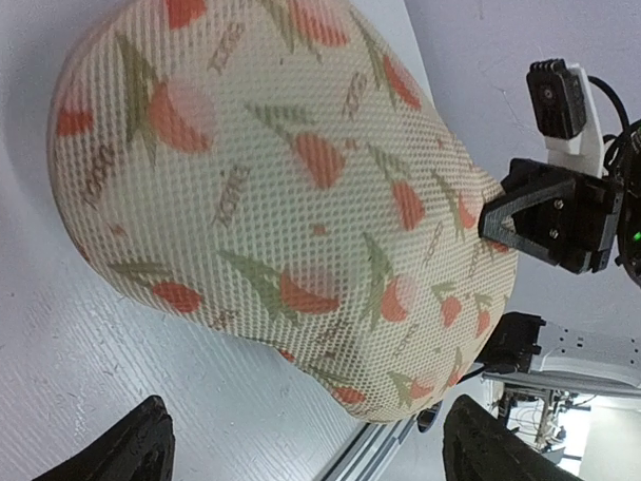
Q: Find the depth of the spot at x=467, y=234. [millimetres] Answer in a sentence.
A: The spot at x=467, y=234 sits 195 mm from the camera.
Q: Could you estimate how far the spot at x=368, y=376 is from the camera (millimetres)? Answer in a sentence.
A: Along the camera's viewing axis, the spot at x=368, y=376 is 182 mm out.
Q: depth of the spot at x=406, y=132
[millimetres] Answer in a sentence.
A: In this image, the depth of the spot at x=406, y=132 is roughly 154 mm.
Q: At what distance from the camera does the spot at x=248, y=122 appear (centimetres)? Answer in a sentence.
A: The estimated depth of the spot at x=248, y=122 from the camera is 12.4 cm.
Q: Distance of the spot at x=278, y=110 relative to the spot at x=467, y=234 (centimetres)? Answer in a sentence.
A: From the spot at x=467, y=234 to the spot at x=278, y=110 it is 12.9 cm.
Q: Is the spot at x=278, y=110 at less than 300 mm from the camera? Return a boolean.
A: True
